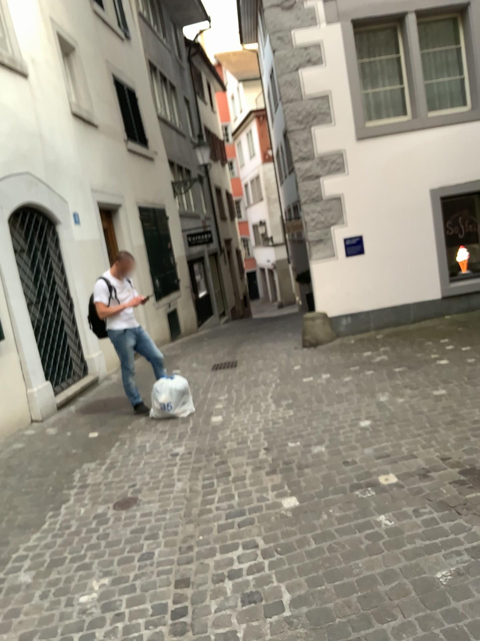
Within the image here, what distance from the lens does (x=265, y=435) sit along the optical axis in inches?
169

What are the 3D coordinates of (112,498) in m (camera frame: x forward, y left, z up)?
(3.63, 0.86, -1.21)

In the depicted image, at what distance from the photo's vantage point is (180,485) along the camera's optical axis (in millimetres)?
3648

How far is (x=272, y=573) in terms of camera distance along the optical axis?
2.50 metres

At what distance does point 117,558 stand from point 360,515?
1.30m

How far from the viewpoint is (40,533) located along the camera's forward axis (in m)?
3.29

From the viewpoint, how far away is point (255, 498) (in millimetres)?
3250

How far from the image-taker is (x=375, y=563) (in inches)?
94.3

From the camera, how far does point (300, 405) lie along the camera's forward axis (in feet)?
15.9

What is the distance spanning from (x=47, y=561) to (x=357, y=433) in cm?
218

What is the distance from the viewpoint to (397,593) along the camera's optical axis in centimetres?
218

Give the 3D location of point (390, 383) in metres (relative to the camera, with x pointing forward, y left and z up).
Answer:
(4.95, -1.37, -0.59)

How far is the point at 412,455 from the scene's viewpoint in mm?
3342

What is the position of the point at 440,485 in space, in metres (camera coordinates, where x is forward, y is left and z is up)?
(2.91, -1.07, -0.90)

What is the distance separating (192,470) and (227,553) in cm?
118
